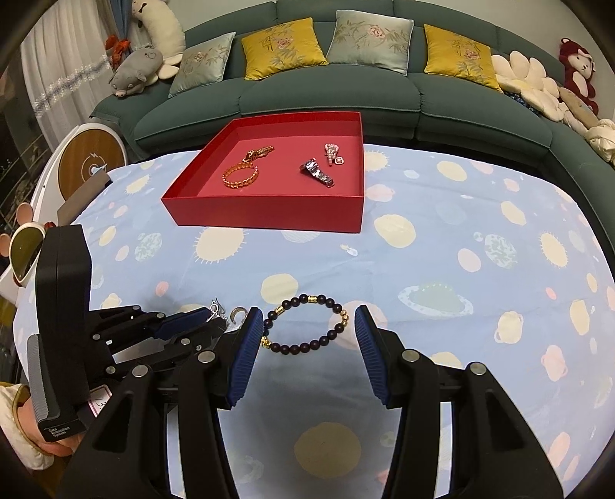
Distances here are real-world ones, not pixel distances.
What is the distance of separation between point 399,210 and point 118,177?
62.2 centimetres

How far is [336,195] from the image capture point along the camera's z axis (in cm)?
20.8

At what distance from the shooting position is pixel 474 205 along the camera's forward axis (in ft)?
0.828

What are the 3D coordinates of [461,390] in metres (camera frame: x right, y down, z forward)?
(0.052, 0.048, 0.056)

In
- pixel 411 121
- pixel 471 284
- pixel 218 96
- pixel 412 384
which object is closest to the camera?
pixel 412 384

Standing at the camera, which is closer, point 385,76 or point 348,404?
point 348,404

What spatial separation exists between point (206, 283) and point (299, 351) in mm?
119

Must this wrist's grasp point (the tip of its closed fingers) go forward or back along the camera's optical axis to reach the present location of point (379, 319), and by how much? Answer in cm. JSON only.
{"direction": "forward", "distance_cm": 5.5}

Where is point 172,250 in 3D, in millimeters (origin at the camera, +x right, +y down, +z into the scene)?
(-169, 1, 261)

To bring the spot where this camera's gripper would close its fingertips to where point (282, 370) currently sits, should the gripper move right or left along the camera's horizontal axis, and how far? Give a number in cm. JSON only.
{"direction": "left", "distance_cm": 2.1}

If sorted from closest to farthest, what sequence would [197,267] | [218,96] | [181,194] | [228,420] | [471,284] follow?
[228,420]
[471,284]
[197,267]
[181,194]
[218,96]

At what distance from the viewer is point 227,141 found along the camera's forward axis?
38.2cm

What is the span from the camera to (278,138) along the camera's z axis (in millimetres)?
403

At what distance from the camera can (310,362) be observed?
169mm

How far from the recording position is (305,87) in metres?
0.741

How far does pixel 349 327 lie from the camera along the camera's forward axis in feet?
0.600

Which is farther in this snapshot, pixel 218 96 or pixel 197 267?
pixel 218 96

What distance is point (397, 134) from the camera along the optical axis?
80.9cm

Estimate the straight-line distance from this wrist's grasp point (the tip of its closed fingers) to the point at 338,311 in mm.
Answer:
69

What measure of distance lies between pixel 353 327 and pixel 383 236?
0.102 metres

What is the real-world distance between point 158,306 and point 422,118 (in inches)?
36.72

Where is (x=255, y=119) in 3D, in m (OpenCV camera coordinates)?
(-0.097, -0.238, 0.382)

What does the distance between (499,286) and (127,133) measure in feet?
5.176

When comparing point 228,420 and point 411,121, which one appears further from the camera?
point 411,121

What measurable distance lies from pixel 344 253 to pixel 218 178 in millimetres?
239

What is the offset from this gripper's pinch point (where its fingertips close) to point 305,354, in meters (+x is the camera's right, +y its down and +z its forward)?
(-0.003, 0.047, 0.044)

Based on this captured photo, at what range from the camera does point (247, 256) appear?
0.792 ft
